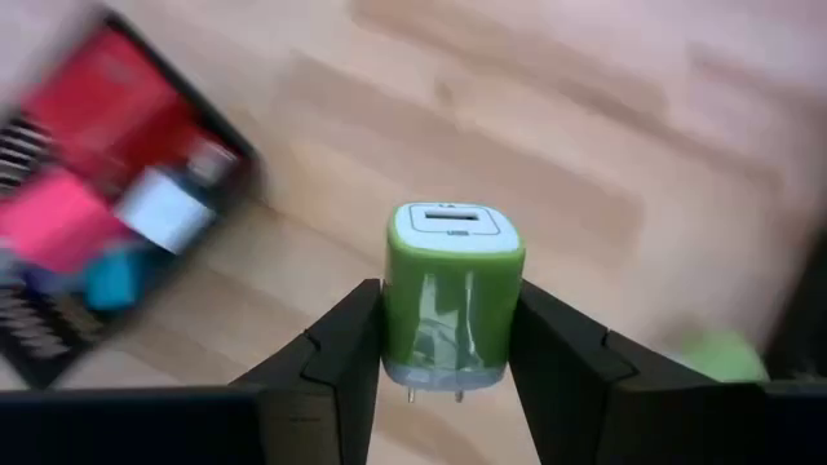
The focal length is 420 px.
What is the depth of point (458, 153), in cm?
24.2
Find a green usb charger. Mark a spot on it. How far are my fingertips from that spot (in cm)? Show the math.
Where the fingertips would meet: pixel (453, 304), depth ≈ 10.9 cm
Green usb charger: pixel (452, 296), depth ≈ 8.3 cm
Ahead = object depth − fingertip depth = 8.3 − 10.9 = -2.6 cm
Right of the fingertips ≈ -0.3 cm
Down from the fingertips ≈ -0.6 cm
Total distance = √(ahead² + right² + down²) = √((-2.6)² + (-0.3)² + (-0.6)²) = 2.7 cm
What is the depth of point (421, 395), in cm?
23.7
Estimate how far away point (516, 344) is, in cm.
9.2
